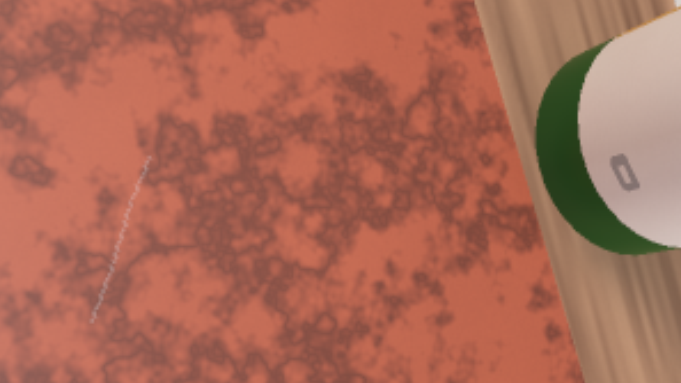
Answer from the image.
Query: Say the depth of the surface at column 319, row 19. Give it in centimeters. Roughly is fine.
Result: 21
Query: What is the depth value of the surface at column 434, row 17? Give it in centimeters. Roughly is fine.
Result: 22
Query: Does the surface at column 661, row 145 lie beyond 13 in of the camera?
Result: no
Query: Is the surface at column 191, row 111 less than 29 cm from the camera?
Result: yes
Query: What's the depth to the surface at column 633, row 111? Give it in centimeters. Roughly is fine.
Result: 20
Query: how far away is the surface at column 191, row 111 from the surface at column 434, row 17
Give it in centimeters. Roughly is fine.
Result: 5
